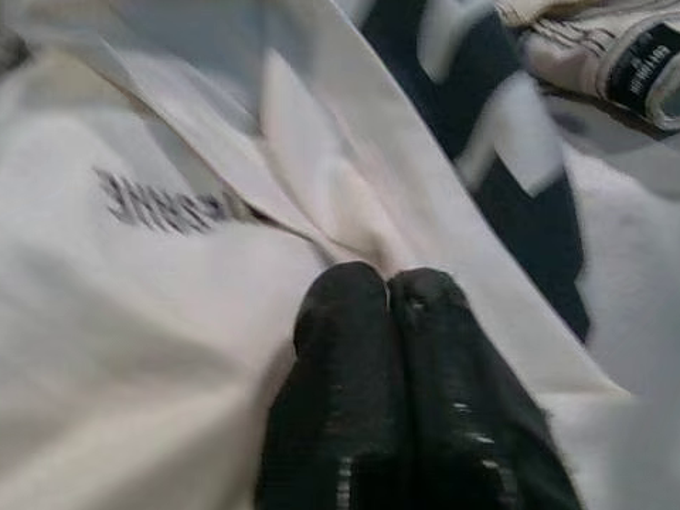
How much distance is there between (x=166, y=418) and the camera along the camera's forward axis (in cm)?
10.3

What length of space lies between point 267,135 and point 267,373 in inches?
3.43

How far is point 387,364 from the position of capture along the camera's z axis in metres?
0.07

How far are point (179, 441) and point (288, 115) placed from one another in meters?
0.11

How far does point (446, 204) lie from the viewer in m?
0.15

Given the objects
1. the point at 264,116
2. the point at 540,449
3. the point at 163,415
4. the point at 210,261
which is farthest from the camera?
the point at 264,116

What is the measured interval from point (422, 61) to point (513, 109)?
3.3cm

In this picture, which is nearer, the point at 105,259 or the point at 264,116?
the point at 105,259

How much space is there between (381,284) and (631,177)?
194 millimetres

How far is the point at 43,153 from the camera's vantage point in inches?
5.79

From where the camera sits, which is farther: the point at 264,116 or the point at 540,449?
the point at 264,116

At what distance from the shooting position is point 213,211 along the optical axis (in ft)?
0.53

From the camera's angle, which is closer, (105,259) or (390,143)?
(105,259)

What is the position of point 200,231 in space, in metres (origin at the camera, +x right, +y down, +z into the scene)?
(-0.037, -0.006, 0.150)

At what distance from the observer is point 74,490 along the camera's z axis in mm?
95

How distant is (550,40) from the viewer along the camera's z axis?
11.15 inches

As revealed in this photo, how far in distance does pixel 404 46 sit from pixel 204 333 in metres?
0.11

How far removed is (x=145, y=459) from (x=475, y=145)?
11.4 cm

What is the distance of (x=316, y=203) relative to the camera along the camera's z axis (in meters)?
0.16

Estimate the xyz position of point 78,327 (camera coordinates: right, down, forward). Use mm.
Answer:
(-52, 15, 112)

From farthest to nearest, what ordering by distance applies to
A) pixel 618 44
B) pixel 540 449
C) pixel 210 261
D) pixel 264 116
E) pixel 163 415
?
pixel 618 44 → pixel 264 116 → pixel 210 261 → pixel 163 415 → pixel 540 449

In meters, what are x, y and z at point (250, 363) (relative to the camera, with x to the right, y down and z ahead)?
(-0.018, 0.021, 0.111)

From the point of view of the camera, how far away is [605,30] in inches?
10.35
